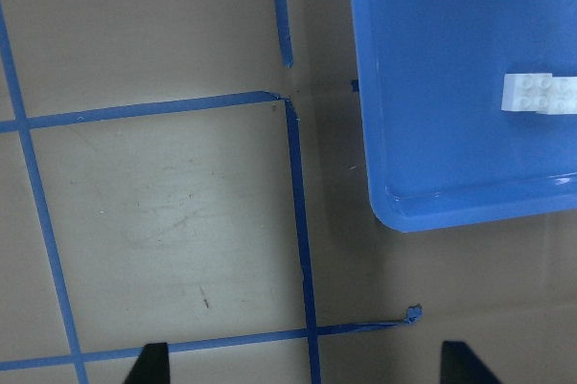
How much must you move, and which ways, to put your fingers on the blue tray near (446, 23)?
(A) left: 14 centimetres, down: 17 centimetres and forward: 25 centimetres
(B) left: 14 centimetres, up: 17 centimetres and forward: 25 centimetres
(C) right: 14 centimetres, up: 17 centimetres and forward: 25 centimetres
(D) right: 14 centimetres, down: 17 centimetres and forward: 25 centimetres
C
